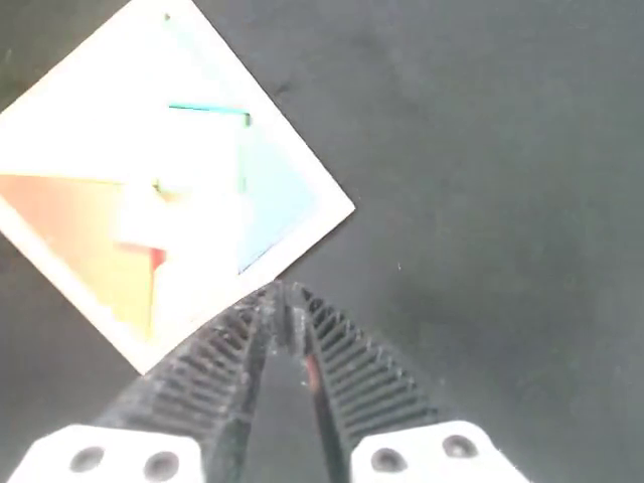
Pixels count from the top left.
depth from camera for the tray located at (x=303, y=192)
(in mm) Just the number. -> 202
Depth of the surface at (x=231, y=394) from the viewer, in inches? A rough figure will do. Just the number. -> 3
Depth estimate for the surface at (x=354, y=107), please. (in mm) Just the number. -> 207
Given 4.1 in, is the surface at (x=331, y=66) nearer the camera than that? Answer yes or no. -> no
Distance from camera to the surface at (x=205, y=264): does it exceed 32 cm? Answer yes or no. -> no
